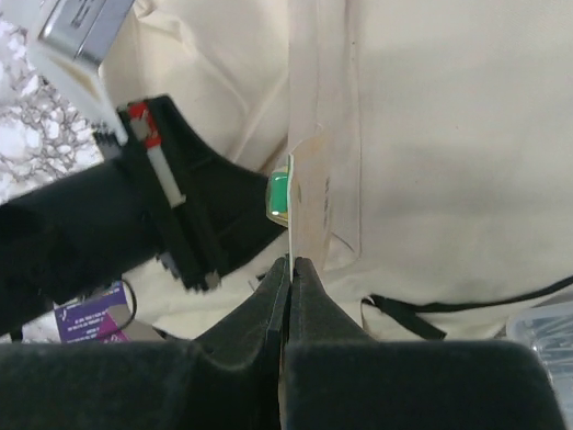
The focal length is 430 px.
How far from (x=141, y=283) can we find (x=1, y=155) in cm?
36.0

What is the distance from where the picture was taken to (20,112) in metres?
0.56

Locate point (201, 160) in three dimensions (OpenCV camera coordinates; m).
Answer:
(-0.044, -0.028, 0.223)

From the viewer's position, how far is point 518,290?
10.04 inches

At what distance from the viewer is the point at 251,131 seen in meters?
0.33

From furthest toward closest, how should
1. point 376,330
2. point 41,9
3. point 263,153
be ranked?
point 263,153, point 376,330, point 41,9

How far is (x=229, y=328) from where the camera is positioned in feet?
0.28

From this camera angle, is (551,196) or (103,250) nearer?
(103,250)

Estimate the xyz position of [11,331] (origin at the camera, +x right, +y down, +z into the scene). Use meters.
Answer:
(-0.119, 0.051, 0.192)

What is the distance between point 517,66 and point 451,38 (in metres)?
0.04

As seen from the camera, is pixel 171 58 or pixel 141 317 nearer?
pixel 171 58

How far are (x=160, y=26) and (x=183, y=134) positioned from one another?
158mm

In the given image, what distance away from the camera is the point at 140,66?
1.110 ft

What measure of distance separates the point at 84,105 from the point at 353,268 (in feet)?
0.62

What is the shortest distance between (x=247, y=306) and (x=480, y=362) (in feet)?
0.24

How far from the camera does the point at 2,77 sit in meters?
0.58

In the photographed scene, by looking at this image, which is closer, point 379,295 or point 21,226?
point 21,226

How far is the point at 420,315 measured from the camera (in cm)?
27.6

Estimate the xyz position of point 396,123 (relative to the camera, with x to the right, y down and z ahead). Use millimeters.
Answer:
(72, -60, 277)

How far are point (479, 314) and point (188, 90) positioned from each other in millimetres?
258

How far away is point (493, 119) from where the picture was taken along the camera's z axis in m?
0.25

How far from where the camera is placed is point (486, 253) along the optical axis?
0.26 m

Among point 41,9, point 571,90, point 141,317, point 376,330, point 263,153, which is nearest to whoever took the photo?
point 41,9
